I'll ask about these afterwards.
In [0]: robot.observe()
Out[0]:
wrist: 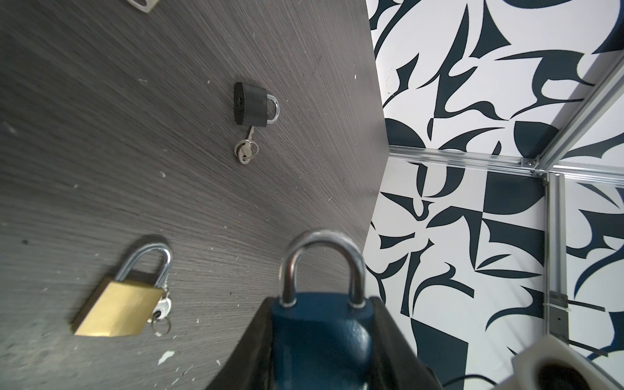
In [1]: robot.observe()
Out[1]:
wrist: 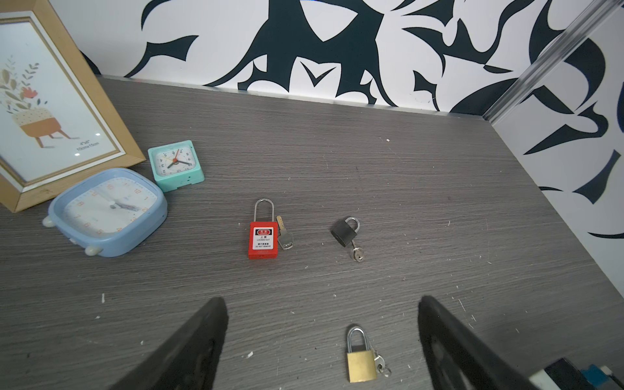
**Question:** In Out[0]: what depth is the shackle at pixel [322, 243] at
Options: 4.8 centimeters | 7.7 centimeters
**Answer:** 7.7 centimeters

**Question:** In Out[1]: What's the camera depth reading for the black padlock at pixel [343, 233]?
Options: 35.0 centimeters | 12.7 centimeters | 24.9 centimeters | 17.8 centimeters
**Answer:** 35.0 centimeters

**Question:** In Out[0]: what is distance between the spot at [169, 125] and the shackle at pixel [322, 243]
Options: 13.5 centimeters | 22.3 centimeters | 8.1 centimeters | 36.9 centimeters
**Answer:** 13.5 centimeters

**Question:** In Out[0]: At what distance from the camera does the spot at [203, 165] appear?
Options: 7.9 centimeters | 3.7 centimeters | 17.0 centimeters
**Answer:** 17.0 centimeters

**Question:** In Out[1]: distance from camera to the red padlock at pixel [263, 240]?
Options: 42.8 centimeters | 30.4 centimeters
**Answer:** 30.4 centimeters

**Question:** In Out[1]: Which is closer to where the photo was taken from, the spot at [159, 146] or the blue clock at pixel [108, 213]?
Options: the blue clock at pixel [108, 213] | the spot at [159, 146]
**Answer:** the blue clock at pixel [108, 213]

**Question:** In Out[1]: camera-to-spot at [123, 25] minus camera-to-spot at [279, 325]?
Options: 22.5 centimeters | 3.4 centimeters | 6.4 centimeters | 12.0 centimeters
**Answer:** 12.0 centimeters

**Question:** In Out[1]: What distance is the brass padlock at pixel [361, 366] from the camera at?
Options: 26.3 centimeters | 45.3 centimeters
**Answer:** 26.3 centimeters

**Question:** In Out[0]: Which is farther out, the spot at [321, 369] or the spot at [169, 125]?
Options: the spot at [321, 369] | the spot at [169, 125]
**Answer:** the spot at [169, 125]

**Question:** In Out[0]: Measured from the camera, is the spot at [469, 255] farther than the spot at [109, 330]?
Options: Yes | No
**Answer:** Yes

